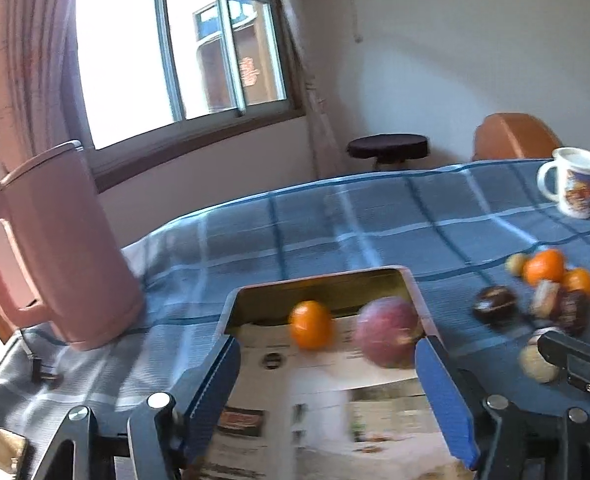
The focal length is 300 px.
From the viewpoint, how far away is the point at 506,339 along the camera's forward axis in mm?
192

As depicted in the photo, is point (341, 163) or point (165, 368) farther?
point (341, 163)

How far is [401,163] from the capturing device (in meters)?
2.10

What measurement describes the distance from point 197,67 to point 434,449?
1844 millimetres

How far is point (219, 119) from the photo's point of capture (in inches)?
63.42

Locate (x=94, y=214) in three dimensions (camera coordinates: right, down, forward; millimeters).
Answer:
(-239, -34, 303)

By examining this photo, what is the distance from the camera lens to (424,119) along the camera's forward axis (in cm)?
223.6

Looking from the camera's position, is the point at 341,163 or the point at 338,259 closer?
the point at 338,259

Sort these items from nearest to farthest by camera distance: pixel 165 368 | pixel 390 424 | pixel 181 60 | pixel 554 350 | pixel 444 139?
pixel 554 350, pixel 390 424, pixel 165 368, pixel 181 60, pixel 444 139

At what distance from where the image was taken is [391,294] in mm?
254

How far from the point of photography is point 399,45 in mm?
2014

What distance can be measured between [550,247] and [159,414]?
0.41m

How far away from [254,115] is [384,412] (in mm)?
1963

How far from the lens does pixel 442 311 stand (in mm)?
242

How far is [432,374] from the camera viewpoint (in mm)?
90

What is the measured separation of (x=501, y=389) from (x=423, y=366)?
0.12 metres

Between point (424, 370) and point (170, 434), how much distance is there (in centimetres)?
8.9

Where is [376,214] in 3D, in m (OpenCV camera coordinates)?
(0.111, -0.035, 0.402)

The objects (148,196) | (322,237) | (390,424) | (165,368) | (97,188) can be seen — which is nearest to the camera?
(390,424)

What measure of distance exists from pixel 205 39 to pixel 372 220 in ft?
5.65

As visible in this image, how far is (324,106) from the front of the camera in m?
2.37

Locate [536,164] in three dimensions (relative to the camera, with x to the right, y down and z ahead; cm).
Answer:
(43.2, -14.8, 41.1)

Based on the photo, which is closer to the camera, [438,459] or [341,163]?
[438,459]
